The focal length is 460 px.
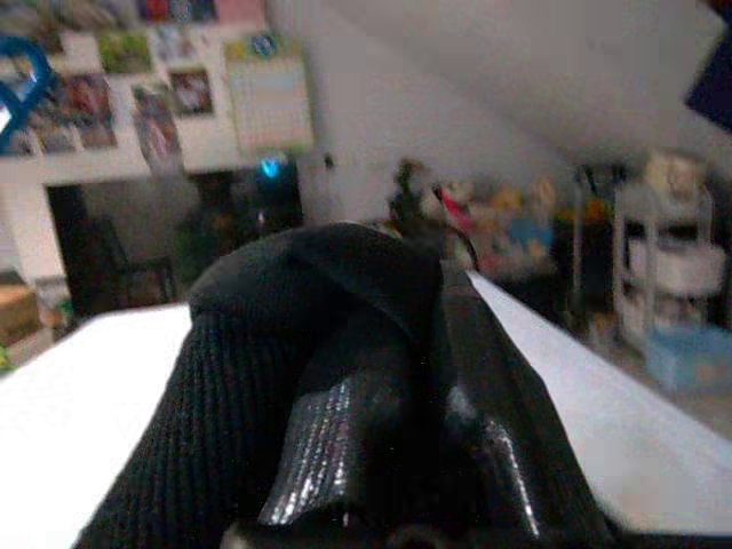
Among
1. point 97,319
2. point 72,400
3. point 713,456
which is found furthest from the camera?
point 97,319

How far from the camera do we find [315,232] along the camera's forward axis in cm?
7.6

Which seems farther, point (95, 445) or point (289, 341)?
point (95, 445)

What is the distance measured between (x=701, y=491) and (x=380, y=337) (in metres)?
0.357

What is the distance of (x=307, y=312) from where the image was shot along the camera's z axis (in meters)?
0.074

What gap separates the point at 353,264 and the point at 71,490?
0.398m

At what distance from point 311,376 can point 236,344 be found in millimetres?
12

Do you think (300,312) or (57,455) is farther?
(57,455)

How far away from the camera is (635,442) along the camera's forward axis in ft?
1.205

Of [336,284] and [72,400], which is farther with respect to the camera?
[72,400]

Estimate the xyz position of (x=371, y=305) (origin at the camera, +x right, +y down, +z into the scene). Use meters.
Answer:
(0.001, 0.006, 0.074)

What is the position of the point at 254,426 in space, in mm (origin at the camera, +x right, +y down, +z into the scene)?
(-15, 22, 65)

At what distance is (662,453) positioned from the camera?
35.1cm

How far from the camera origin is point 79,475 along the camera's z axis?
14.76 inches

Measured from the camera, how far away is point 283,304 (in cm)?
7.2

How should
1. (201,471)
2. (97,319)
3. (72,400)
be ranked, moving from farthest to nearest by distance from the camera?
(97,319) → (72,400) → (201,471)

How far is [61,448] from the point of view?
1.368 feet

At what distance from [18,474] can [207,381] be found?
1.441 ft

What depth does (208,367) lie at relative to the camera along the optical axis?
0.067 metres

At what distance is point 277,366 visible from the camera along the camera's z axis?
0.229 ft

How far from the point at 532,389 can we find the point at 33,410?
1.959 ft

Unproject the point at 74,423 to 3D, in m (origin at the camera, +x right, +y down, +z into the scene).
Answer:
(-0.289, 0.153, 0.462)

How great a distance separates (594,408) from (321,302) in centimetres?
42.1
